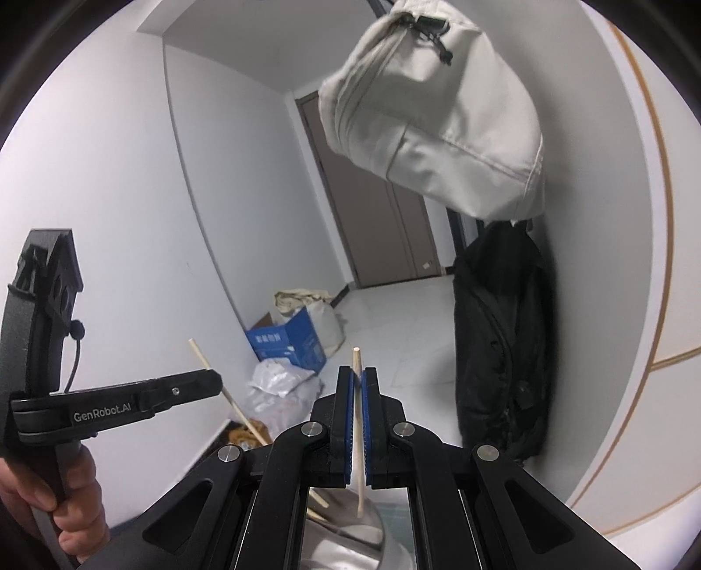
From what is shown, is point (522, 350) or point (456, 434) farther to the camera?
point (456, 434)

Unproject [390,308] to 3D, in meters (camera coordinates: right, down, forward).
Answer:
(0.240, 0.032, 2.052)

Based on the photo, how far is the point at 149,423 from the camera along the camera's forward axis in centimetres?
77.0

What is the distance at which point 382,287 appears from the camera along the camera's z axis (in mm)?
2504

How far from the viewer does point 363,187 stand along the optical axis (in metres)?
2.229

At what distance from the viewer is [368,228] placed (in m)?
2.397

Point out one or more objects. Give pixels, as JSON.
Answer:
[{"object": "holder", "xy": [350, 539]}]

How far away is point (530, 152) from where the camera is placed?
154 millimetres

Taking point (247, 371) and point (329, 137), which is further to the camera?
point (247, 371)

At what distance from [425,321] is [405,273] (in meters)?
0.878

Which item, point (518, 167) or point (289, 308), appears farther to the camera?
point (289, 308)

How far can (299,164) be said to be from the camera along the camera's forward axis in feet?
6.945

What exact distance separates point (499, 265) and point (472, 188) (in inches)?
5.22

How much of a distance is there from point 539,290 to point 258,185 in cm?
179.7

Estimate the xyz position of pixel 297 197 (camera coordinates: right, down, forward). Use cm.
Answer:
(-49.9, -86.7, 204.5)

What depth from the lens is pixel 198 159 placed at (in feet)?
3.738

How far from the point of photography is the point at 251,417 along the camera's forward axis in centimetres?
109.1

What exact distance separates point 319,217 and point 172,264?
1.518 meters
